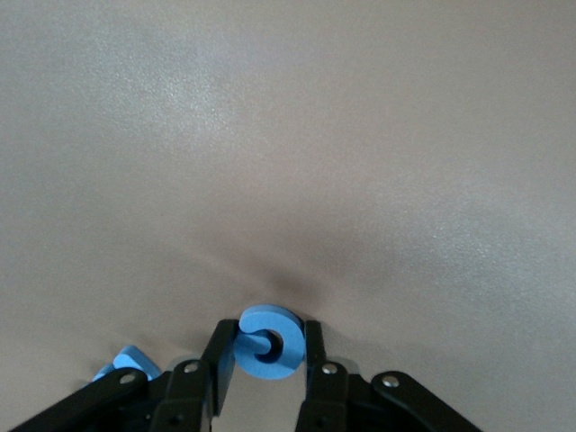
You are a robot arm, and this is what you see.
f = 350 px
(1) In three-dimensional space, how far apart are the round blue letter at 270,340 and point 31,368 (m)? Digits only.
Solution: 0.113
(2) Estimate the distance that separates point 294,179 and point 282,108. Answer in m. Digits only.
Solution: 0.029
(3) Compute the depth of the round blue letter at 270,340 in camera coordinates. Answer in m. Digits only.
Solution: 0.149
(4) How far is point 294,179 from where the picture was taken (m)? Digits only.
Solution: 0.147
(5) What distance separates point 296,338 from point 28,130 (m)? Digits only.
Solution: 0.142
